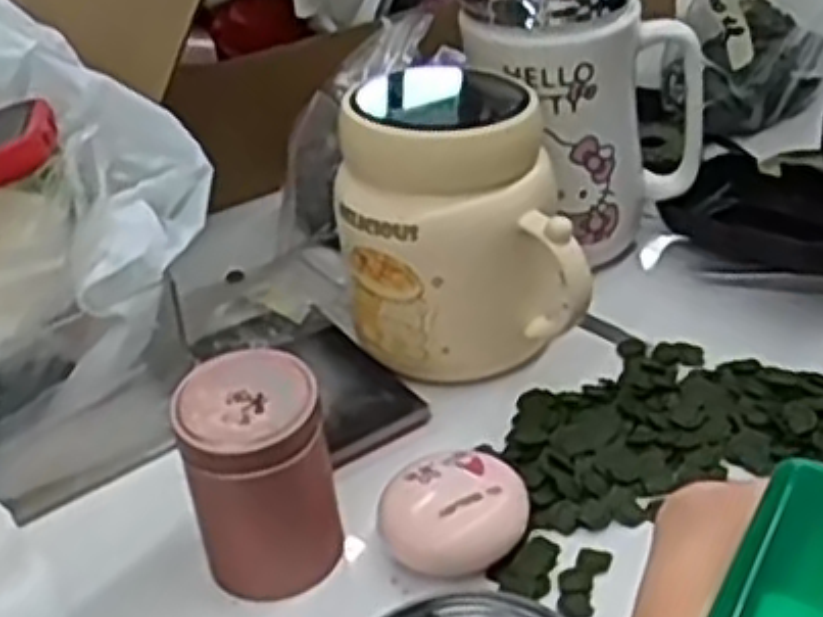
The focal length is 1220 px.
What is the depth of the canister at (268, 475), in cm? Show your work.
Edge pixels: (236, 350), (280, 600)
Actual size ≈ 8.2 cm
Apparent size = √((280 - 236)² + (600 - 350)²) = 254 px
Depth = focal length · actual size / apparent size = 1220 · 8.2 / 254 = 39.4 cm
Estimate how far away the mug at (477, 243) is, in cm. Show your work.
Edge pixels: (461, 67), (461, 385)
Actual size ≈ 12.5 cm
Apparent size = 385 - 67 = 318 px
Depth = focal length · actual size / apparent size = 1220 · 12.5 / 318 = 48.0 cm
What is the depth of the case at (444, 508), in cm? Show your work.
Edge pixels: (376, 515), (529, 515)
Actual size ≈ 5.1 cm
Apparent size = 529 - 376 = 153 px
Depth = focal length · actual size / apparent size = 1220 · 5.1 / 153 = 40.7 cm
